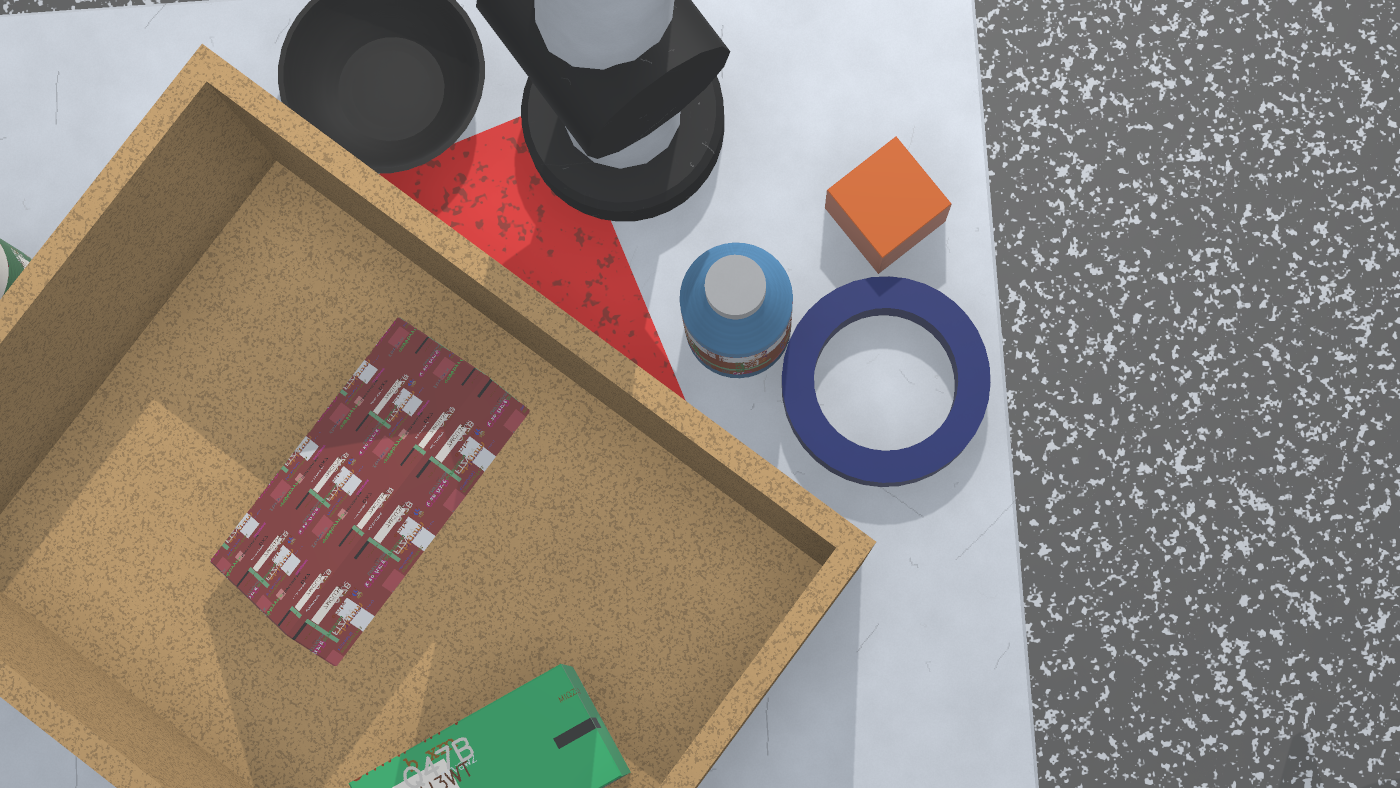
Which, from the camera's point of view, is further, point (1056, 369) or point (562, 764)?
point (1056, 369)

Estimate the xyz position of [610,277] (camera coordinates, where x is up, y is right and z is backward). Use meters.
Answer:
(0.063, -0.049, -1.311)

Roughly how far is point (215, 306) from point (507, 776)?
1.025ft

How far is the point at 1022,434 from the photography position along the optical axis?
6.315ft

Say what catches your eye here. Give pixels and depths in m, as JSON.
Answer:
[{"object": "bottle", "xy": [737, 309], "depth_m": 1.181}]

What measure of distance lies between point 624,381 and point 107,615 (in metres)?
0.346

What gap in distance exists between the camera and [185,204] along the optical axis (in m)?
1.241

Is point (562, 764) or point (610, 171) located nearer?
point (562, 764)

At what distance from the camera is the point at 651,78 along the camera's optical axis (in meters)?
1.090

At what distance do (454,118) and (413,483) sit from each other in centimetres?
21.9

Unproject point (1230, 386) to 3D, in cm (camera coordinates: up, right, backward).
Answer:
(0.6, 42.2, -192.6)

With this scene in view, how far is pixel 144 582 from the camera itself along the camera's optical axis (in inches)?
50.92

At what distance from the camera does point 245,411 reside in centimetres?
130.4

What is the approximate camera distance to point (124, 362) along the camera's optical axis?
1310mm

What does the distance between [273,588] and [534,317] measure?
0.689ft

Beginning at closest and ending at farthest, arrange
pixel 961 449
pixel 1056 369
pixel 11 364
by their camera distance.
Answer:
1. pixel 11 364
2. pixel 961 449
3. pixel 1056 369

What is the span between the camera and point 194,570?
1294mm

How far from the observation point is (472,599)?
1288 millimetres
